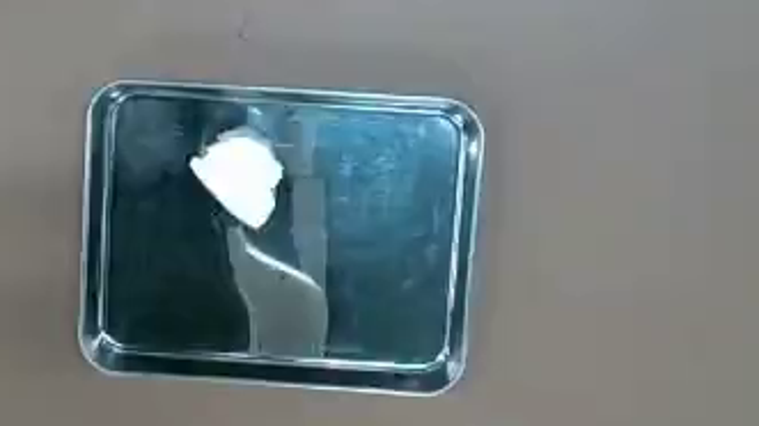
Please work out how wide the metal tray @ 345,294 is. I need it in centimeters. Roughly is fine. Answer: 27 cm
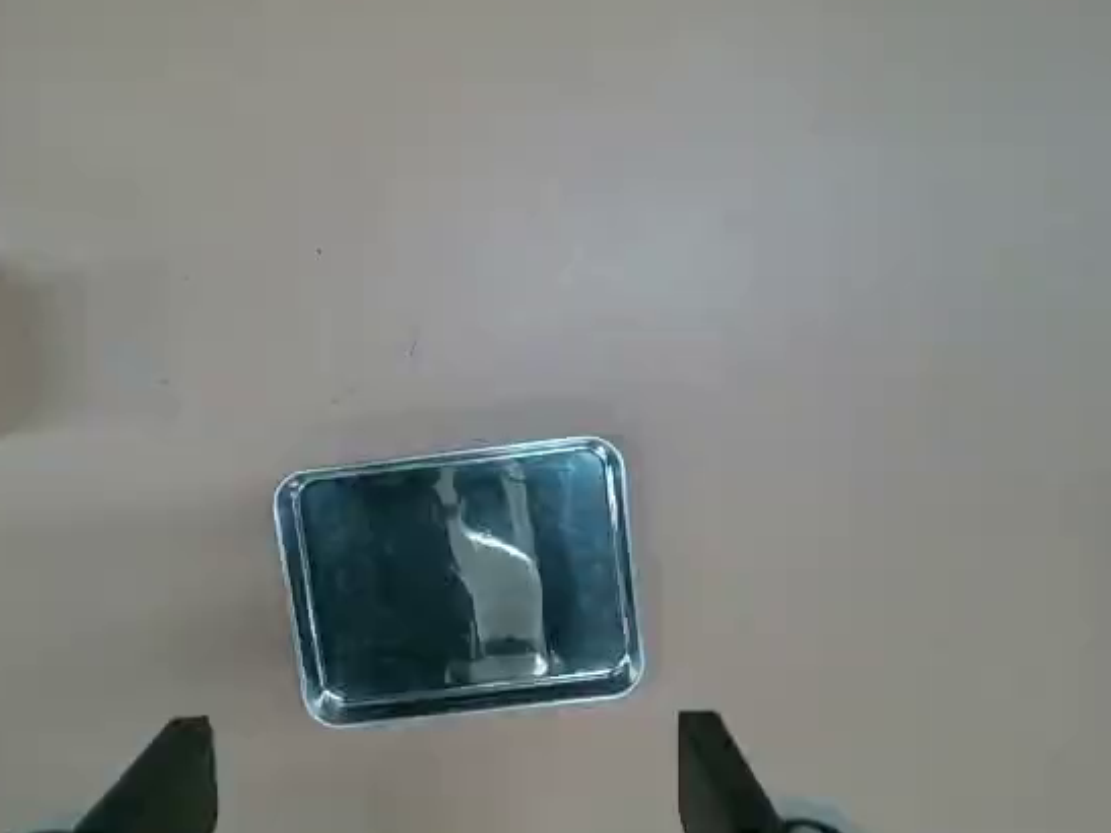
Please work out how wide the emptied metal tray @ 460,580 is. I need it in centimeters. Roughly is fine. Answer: 26 cm
